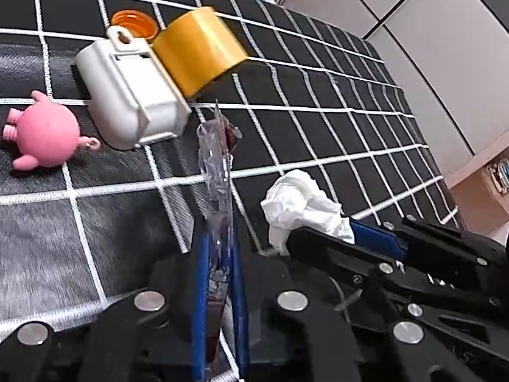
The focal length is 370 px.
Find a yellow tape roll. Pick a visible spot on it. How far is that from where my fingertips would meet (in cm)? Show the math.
Where the fingertips would meet: pixel (216, 233), depth ≈ 13.1 cm
Yellow tape roll: pixel (198, 52), depth ≈ 21.0 cm
Ahead = object depth - fingertip depth = 21.0 - 13.1 = 7.9 cm
Right of the fingertips ≈ -1.0 cm
Down from the fingertips ≈ -8.3 cm
Distance = √(ahead² + right² + down²) = √(7.9² + (-1.0)² + (-8.3)²) = 11.5 cm
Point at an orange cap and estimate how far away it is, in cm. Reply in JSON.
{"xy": [134, 22], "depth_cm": 23.3}
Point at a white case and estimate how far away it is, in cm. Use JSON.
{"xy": [134, 97], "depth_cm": 18.5}
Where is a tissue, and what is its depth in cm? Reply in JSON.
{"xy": [299, 201], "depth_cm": 16.8}
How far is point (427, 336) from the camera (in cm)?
6.3
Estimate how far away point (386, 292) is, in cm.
13.6
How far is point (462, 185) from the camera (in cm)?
158.0
